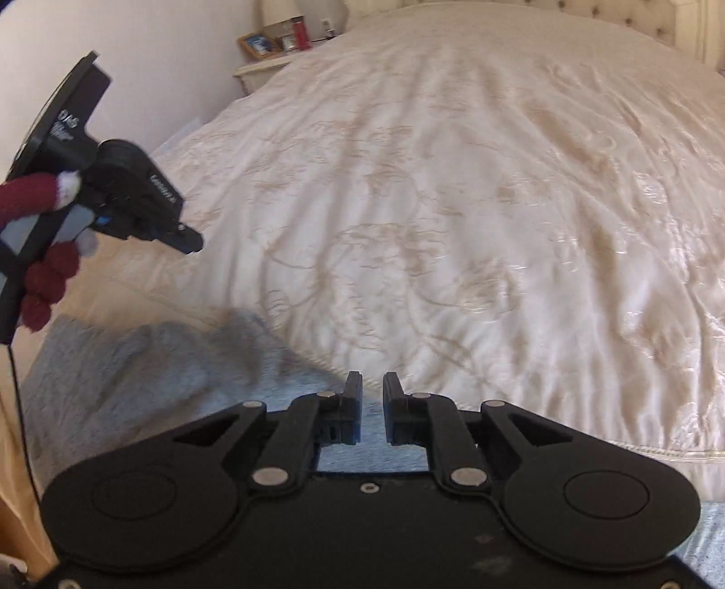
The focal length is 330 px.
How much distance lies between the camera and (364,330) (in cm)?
24.2

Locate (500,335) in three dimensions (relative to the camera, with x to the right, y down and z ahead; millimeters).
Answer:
(88, 25, 217)

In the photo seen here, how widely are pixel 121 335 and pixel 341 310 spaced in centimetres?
25.4

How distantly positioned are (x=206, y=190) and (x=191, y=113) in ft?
4.195

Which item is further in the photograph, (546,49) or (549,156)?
(546,49)

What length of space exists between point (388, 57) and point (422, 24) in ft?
1.413

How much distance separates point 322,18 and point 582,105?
168.9 centimetres

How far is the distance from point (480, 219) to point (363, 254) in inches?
4.29

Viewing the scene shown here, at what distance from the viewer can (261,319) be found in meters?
0.265

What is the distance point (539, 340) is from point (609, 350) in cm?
5.5

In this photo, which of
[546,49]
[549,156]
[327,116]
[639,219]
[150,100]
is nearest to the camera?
[639,219]

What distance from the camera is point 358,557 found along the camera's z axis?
0.038 metres

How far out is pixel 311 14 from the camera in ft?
4.481

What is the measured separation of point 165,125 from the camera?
117.2 centimetres

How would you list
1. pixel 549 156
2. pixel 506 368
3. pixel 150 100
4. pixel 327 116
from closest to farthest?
1. pixel 506 368
2. pixel 549 156
3. pixel 327 116
4. pixel 150 100

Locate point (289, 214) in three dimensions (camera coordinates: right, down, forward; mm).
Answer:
(-86, -88, 344)

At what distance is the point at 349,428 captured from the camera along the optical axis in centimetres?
9.5

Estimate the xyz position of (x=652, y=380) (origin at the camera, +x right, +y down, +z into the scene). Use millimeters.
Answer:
(195, 57, 168)

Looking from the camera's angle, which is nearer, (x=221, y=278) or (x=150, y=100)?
(x=221, y=278)

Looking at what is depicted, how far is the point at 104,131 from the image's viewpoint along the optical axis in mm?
907

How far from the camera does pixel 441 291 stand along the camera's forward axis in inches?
9.76

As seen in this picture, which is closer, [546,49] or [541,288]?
[541,288]

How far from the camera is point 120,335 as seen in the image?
0.959ft
